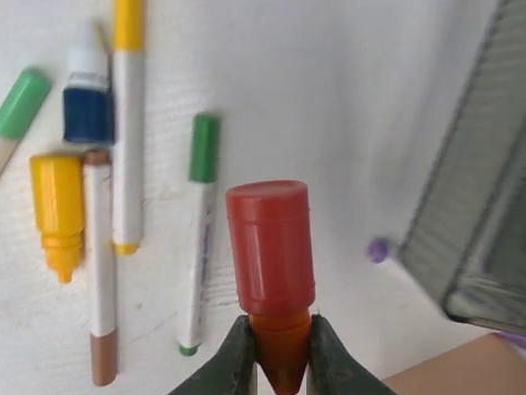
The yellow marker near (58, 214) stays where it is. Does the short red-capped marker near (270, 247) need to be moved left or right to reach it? left
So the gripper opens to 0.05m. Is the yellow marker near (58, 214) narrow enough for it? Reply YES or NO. YES
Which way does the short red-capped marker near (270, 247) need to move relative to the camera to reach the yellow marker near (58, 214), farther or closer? farther
